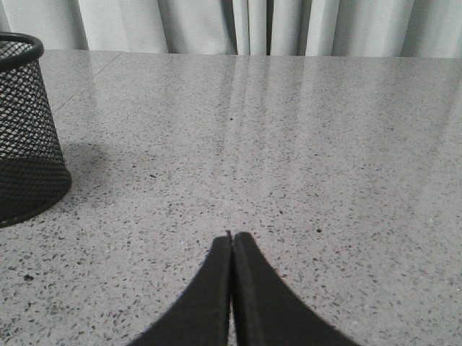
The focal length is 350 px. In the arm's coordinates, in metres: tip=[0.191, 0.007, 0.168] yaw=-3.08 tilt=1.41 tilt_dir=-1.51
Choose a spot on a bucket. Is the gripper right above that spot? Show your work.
Bucket: at (24, 126)
Spot straight below the gripper: below the picture
Gap right in the picture ≈ -0.121 m
Gap up in the picture ≈ 0.108 m
Picture right, in the arm's axes = (cos(yaw), sin(yaw)) = (cos(-3.08), sin(-3.08)) = (-0.998, -0.062)
Picture up, in the arm's axes = (-sin(yaw), cos(yaw)) = (0.062, -0.998)
Move = gap right × picture right + gap up × picture up = -0.121 × (-0.998, -0.062) + 0.108 × (0.062, -0.998) = (0.127, -0.100) m
Target = tip + move = (0.191, 0.007) + (0.127, -0.100) = (0.318, -0.093) m
Distance to move = √(0.127² + (-0.100)²) = 0.162 m
Lined up (within 0.02 m)? 0.162 ≥ 0.02, so no
